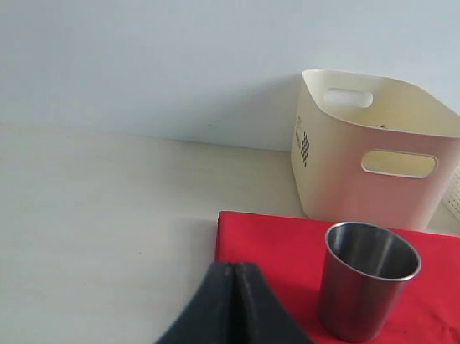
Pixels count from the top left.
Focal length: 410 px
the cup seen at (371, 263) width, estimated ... 0.062 meters
